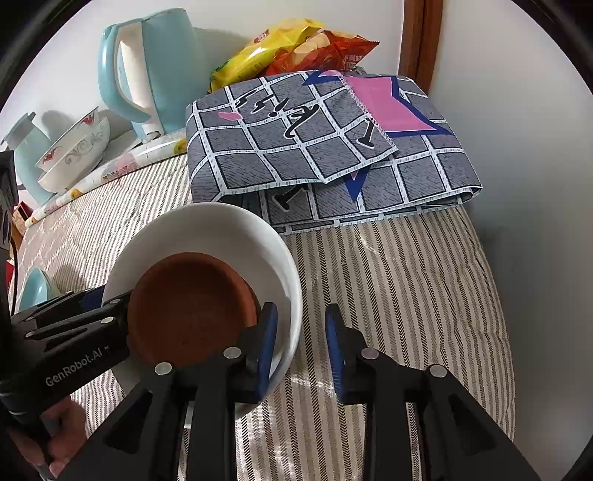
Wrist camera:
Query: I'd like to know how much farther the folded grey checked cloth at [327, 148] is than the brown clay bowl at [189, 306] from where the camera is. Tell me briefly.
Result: by 73 millimeters
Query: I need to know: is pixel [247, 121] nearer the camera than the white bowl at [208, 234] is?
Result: no
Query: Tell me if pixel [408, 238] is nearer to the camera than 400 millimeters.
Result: yes
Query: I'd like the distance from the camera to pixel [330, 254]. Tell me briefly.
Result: Its depth is about 171 millimeters.
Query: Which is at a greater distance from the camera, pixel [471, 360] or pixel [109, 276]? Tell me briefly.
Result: Probably pixel [471, 360].
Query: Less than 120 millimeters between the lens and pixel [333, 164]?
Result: no
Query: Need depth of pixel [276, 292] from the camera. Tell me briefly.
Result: Pixel [276, 292] sits about 117 millimeters away.
